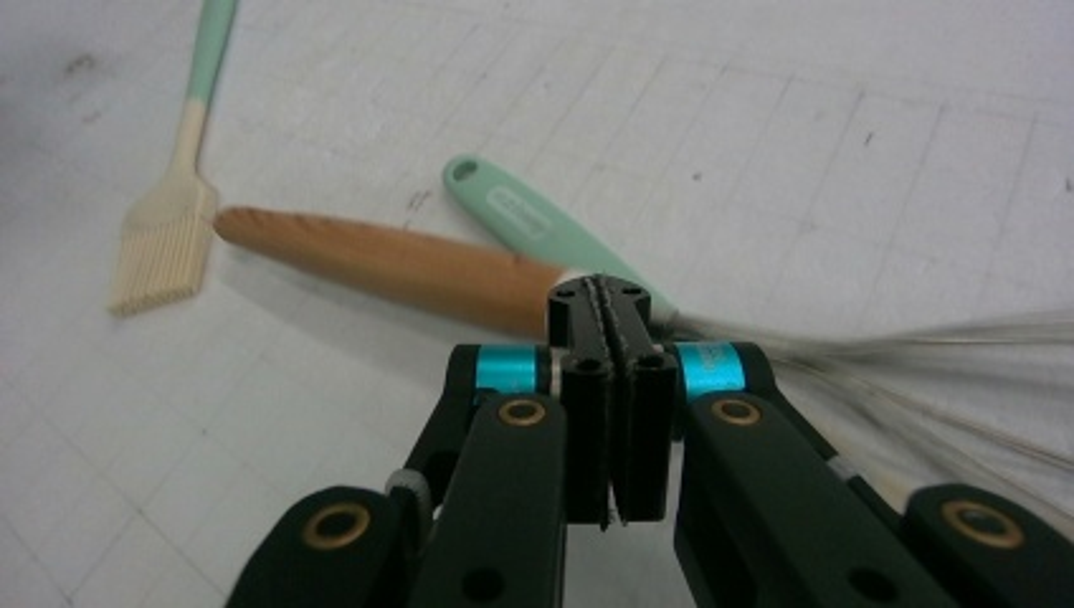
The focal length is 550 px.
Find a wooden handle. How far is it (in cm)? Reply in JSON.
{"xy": [474, 285], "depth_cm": 12.4}
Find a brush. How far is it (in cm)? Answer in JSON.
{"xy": [165, 239], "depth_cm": 18.0}
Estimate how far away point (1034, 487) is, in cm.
9.8
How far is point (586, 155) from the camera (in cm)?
16.2
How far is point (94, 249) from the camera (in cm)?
19.9
